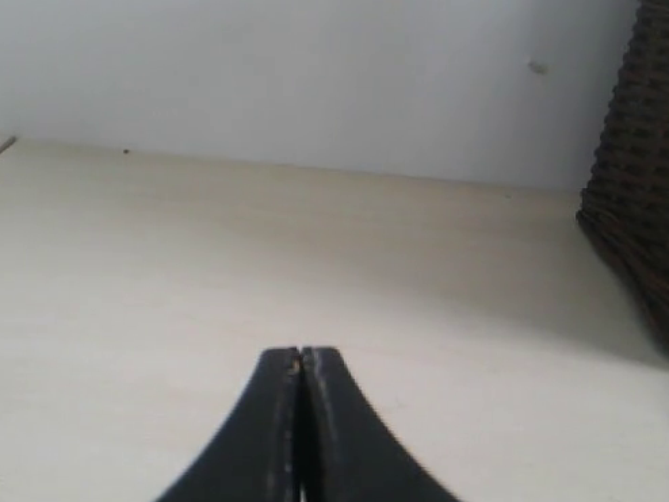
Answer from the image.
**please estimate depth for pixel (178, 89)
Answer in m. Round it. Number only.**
0.67

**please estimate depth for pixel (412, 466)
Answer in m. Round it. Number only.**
0.08

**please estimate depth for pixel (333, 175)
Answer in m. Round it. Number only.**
0.69

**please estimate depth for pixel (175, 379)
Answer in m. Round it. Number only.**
0.41

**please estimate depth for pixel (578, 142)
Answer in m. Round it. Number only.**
0.67

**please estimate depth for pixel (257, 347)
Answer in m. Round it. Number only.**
0.45

